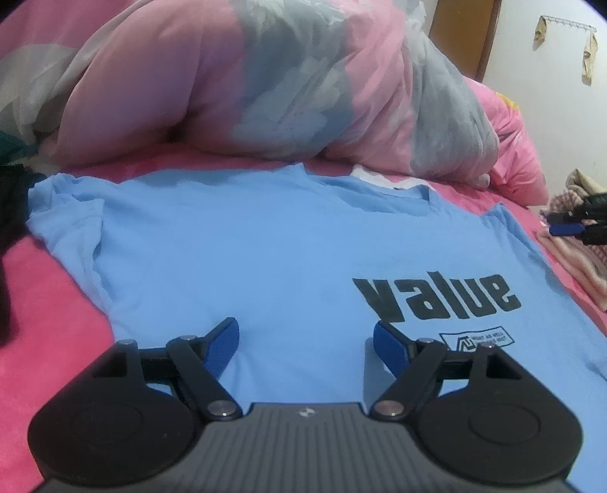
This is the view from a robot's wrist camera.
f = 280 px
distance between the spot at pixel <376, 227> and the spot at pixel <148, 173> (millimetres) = 252
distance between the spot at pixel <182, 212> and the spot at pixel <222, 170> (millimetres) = 97
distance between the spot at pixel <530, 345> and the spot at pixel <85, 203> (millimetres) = 390
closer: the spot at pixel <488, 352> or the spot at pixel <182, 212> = spot at pixel <488, 352>
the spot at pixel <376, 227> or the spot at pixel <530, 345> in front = spot at pixel <530, 345>
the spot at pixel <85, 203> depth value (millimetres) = 178
